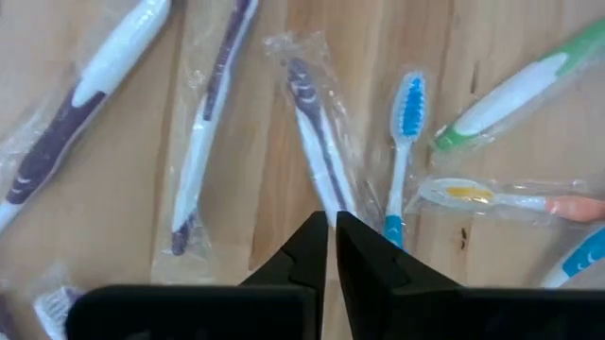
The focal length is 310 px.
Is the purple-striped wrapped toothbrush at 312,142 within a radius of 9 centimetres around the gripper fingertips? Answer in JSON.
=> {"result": true}
